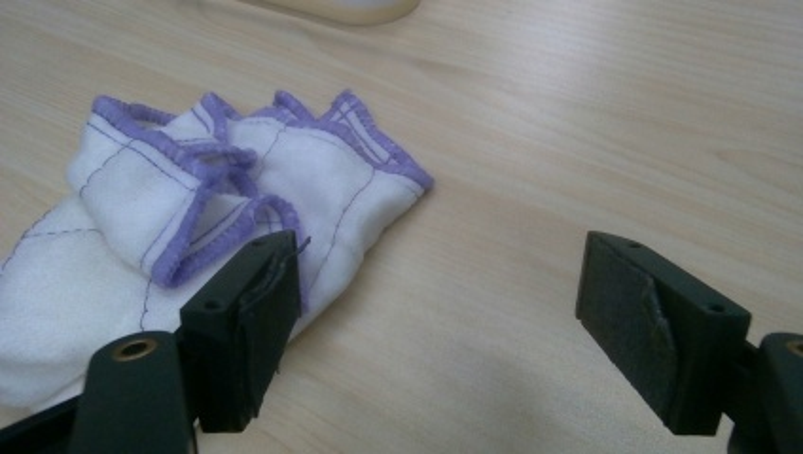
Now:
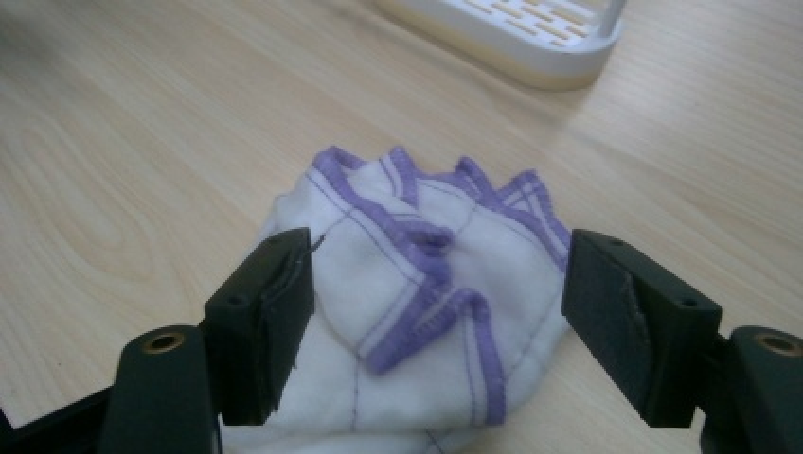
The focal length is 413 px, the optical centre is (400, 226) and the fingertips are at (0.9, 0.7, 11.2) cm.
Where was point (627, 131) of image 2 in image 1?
[446, 45]
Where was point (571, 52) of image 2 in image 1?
out of view
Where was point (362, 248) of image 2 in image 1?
[140, 173]
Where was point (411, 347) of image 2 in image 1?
[207, 257]
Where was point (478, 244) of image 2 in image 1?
[283, 157]
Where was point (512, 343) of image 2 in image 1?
[320, 237]
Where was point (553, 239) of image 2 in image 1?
[373, 145]
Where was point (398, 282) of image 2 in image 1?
[180, 195]
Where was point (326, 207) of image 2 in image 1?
[105, 145]
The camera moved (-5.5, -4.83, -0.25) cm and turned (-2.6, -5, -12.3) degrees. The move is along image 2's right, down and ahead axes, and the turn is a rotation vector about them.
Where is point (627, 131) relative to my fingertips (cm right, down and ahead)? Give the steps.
Match in image 1: (446, 45)
Lens distortion: small
Without the rotation = (446, 45) rotated by (2.6, 5, 12.3) degrees = (525, 37)
Parallax in x = 525 − 627 = -102 px
Pixels from centre = 525 − 400 = 125 px
Depth = (focal length × move right − pixels from centre × move ahead) ÷ parallax = (413 × (-5.5) − 125 × (-0.25)) ÷ (-102) = (-2271.5 − (-31.25)) ÷ (-102) = -2240.25 ÷ (-102) = 22.0 cm
Right of the camera = (x − centre x) × depth ÷ focal length = (627 − 400) × 22.0 ÷ 413 = 12.1 cm
Down from the camera = (y − centre y) × depth ÷ focal length = (131 − 226) × 22.0 ÷ 413 = -5.1 cm
From the fingertips = (right, down, depth) − fingertips = (12.1, -5.1, 22.0) − (0.9, 0.7, 11.2) = (11.2, -5.8, 10.8) cm
Between the fingers? no
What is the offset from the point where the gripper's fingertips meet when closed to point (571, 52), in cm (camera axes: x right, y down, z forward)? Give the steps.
Match in image 1: out of view, so can't triangulate
Depth by eye ≈ 21.2 cm
Right of the camera ≈ 8.8 cm
Down from the camera ≈ -9.1 cm
From the fingertips = (right, down, depth) − fingertips = (8.8, -9.1, 21.2) − (0.9, 0.7, 11.2) = (7.9, -9.8, 10.0) cm
Between the fingers? no
